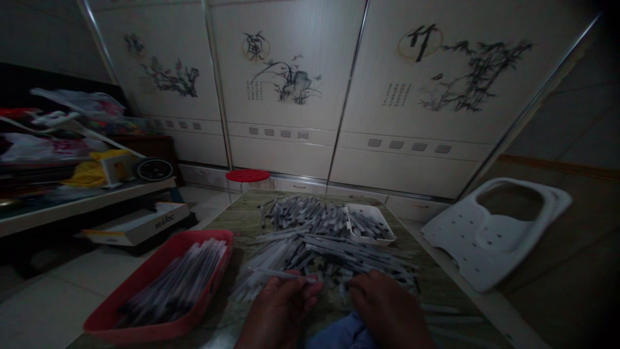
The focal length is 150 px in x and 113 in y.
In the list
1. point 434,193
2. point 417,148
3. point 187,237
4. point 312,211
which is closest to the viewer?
point 187,237

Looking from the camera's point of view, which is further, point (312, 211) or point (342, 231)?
point (312, 211)

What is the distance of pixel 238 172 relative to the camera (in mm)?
1303

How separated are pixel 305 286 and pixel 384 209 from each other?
1.857 feet

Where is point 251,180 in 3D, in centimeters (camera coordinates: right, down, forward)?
(-47.4, 1.5, 122.9)

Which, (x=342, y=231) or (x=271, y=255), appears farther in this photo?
(x=342, y=231)

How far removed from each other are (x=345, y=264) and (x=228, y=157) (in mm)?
1580

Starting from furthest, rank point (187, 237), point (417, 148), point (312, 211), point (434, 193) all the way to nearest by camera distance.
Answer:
point (434, 193), point (417, 148), point (312, 211), point (187, 237)

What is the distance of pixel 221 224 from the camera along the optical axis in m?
0.51

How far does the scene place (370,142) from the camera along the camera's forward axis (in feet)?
3.75

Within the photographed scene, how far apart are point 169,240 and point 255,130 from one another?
4.071ft

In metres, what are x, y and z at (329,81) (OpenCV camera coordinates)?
(0.121, -0.850, 1.017)

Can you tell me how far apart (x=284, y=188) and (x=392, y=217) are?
3.477ft

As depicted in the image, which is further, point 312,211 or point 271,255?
point 312,211

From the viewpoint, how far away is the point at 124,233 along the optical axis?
0.80 metres

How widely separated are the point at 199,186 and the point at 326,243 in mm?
1994

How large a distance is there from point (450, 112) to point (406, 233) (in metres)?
1.02

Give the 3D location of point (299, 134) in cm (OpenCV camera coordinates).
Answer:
(-9.8, -48.0, 125.5)

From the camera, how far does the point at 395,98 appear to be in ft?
3.12

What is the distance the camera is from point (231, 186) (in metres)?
1.57

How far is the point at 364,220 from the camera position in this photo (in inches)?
20.18

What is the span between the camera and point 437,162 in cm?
111.9

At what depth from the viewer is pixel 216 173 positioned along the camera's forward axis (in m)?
1.62
